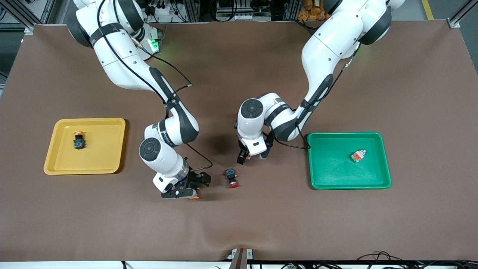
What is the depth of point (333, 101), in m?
1.179
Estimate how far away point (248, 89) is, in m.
1.211
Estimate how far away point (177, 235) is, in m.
0.983
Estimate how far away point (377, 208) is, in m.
1.007
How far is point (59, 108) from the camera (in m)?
1.193
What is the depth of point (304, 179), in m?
1.049
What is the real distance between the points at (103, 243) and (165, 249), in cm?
25.5
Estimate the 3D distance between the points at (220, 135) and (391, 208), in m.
0.787
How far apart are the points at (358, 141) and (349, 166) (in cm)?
12.8
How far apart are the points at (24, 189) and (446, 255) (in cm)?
174.5
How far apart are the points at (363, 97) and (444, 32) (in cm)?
64.6
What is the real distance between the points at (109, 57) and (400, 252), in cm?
121.9
